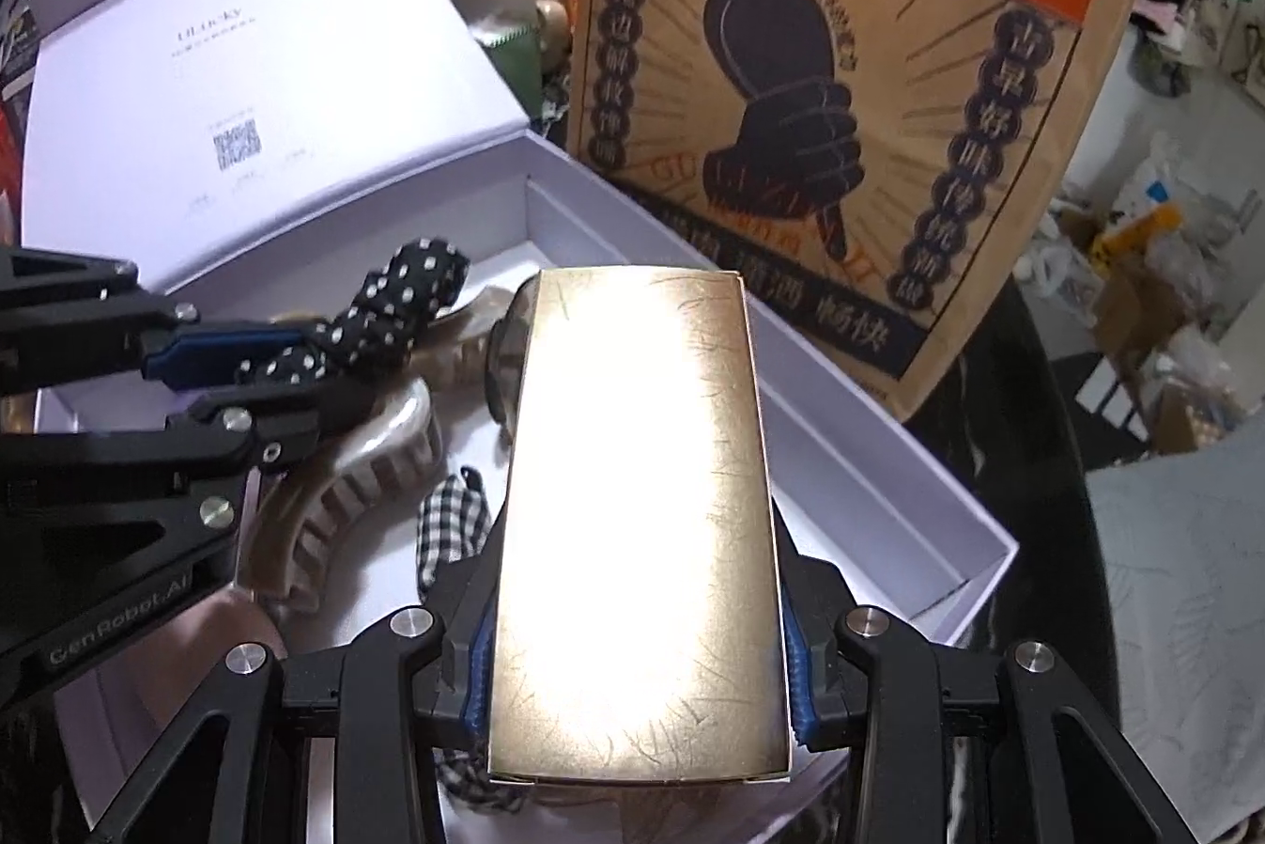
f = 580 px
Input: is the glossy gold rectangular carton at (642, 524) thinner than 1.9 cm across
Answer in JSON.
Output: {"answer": false}
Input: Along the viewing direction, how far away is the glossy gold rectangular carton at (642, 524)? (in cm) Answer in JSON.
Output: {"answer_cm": 8.9}
